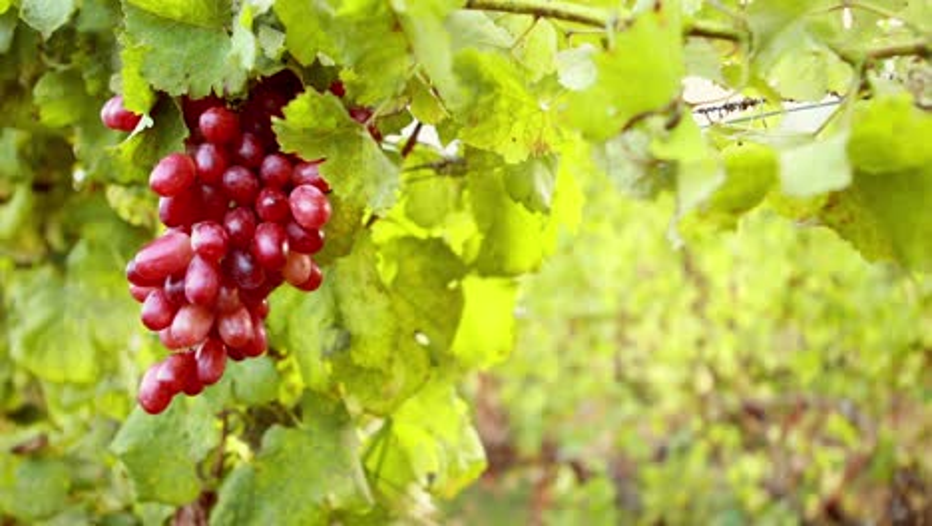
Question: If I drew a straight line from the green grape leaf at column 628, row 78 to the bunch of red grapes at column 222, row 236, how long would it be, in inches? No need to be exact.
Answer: My estimate is 11 in.

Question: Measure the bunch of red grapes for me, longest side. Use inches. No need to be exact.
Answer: About 8 in.

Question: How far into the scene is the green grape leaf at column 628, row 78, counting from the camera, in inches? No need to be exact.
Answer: The depth is 39 in.

